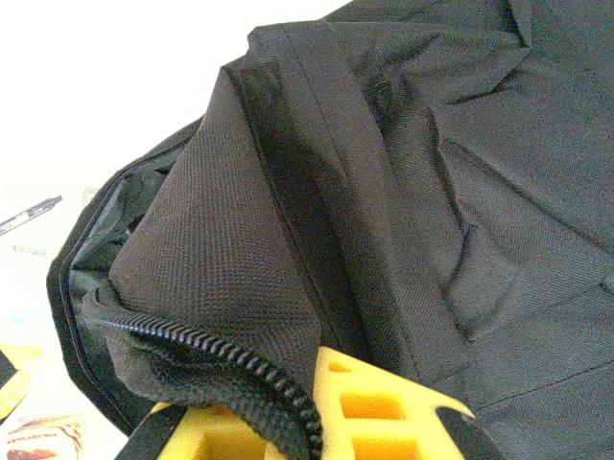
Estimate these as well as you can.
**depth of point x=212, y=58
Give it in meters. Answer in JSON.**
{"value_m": 0.387}

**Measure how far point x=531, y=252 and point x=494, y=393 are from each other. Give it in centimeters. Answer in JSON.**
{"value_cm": 11.2}

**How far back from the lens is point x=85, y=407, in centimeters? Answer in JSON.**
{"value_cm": 38.6}

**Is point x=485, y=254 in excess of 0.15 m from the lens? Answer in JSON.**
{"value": true}

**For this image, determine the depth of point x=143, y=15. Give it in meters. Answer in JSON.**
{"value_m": 0.410}

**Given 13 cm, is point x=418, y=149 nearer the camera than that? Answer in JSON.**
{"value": false}

